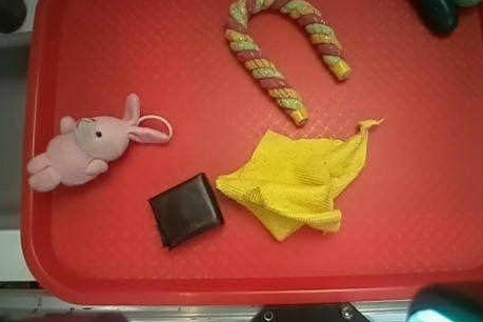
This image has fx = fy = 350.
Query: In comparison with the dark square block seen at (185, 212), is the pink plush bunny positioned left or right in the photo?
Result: left
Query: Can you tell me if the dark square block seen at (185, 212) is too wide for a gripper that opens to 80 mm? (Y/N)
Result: N
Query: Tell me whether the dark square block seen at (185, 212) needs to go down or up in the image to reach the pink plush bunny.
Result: up
